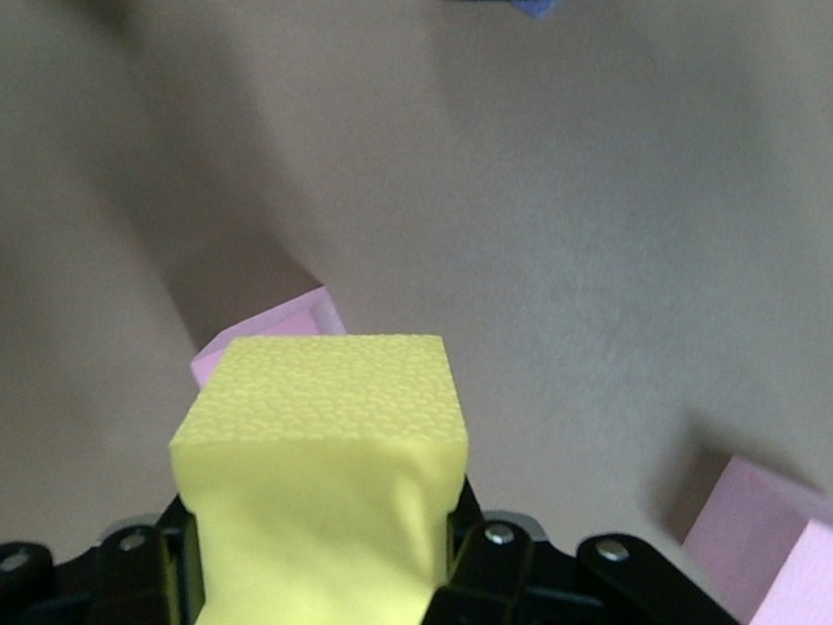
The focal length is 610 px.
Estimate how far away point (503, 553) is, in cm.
10.8
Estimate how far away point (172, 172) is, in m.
0.31
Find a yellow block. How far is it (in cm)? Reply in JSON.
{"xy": [322, 446], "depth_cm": 12.4}
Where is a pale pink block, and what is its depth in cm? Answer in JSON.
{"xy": [307, 315], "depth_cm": 29.3}
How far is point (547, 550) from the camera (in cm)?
11.2
